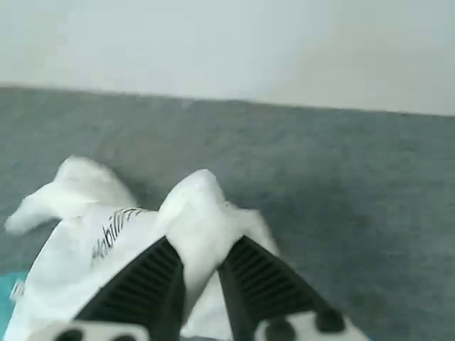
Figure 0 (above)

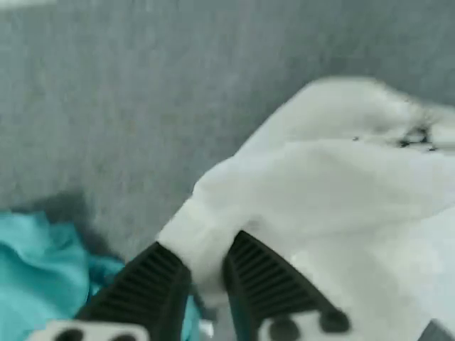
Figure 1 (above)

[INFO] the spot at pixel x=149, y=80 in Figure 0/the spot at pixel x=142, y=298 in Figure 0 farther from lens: The spot at pixel x=149, y=80 in Figure 0
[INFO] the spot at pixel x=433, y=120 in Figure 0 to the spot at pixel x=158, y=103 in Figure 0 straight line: 0.329 m
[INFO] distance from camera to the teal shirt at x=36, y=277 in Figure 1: 0.238 m
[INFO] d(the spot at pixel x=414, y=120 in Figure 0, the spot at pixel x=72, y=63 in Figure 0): 0.413 m
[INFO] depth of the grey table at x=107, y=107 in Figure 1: 0.303 m
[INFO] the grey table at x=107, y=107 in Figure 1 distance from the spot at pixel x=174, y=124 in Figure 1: 0.068 m
